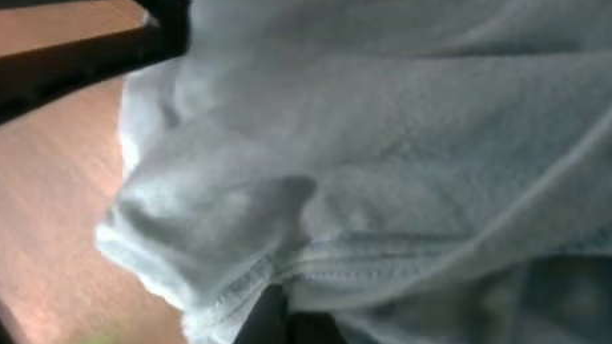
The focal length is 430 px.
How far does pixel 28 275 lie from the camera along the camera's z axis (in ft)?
1.01

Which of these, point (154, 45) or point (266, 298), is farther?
point (154, 45)

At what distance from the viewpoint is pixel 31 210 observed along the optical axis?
288 millimetres

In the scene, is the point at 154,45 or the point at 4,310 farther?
the point at 4,310

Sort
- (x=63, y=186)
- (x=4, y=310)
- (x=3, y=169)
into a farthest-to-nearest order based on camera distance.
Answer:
(x=4, y=310), (x=3, y=169), (x=63, y=186)

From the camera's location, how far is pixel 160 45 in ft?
0.37

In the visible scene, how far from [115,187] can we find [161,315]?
70 millimetres

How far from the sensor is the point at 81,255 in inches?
10.10

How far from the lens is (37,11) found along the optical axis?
0.804 feet

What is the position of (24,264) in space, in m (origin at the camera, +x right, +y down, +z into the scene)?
(-0.205, 0.068, 0.309)

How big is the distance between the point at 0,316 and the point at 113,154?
242mm

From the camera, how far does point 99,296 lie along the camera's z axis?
252 millimetres

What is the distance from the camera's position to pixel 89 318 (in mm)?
262

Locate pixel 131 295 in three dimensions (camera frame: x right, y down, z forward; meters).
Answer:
(-0.094, 0.066, 0.231)

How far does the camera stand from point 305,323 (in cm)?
7.5

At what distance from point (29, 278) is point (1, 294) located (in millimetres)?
64

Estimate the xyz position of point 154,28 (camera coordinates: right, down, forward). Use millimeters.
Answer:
(-40, -38, 111)

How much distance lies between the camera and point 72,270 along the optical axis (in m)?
0.27

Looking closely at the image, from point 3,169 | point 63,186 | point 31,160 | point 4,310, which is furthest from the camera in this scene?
point 4,310

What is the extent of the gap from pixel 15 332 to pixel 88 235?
164 mm

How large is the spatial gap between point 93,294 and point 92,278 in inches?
0.41

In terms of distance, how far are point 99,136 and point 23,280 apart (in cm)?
16.6

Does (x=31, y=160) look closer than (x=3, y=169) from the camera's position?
Yes
